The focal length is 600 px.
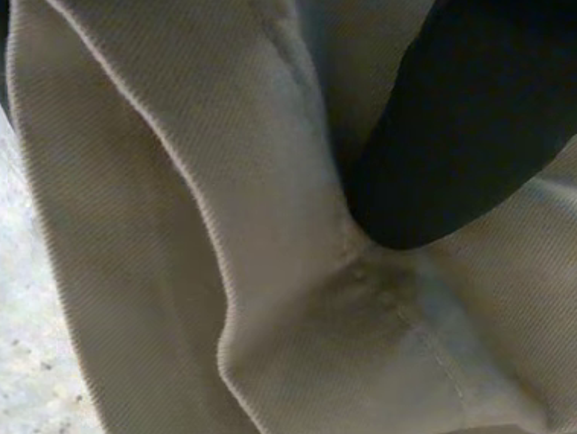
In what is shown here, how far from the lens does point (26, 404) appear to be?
710 millimetres

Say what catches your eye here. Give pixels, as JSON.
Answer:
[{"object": "tan cloth", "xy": [245, 271]}]

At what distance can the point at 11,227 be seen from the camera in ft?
2.80

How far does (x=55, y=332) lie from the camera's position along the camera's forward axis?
0.77 metres

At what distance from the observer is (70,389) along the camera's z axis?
0.72 metres

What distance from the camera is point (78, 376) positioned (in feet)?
2.41

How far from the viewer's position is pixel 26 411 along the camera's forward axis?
2.310 feet

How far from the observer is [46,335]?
0.76 metres

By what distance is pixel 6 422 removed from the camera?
69.5 centimetres
